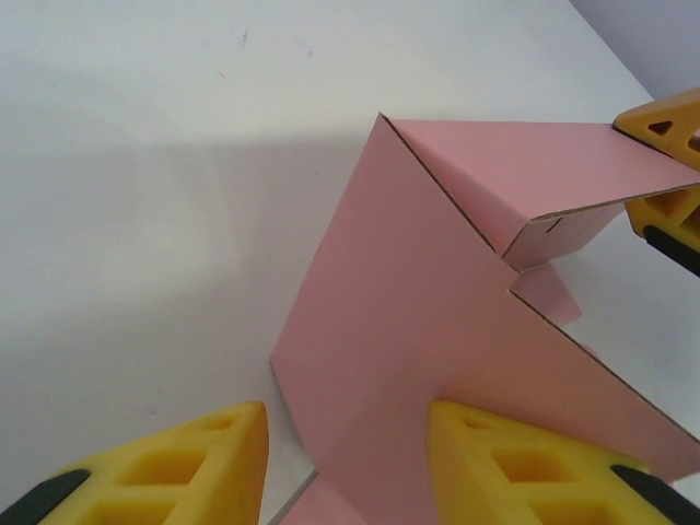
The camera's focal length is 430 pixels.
How distant is the pink paper box at <417, 316> from point <300, 92>? (in cm) Answer in JSON.
=> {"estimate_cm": 18.3}
Is point <385, 68> nearer than 13 cm to the camera or not? Answer in JSON.
=> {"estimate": false}
Could you estimate how far the pink paper box at <417, 316> is from the camera? (in cm) Answer in JSON.
=> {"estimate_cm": 9.0}
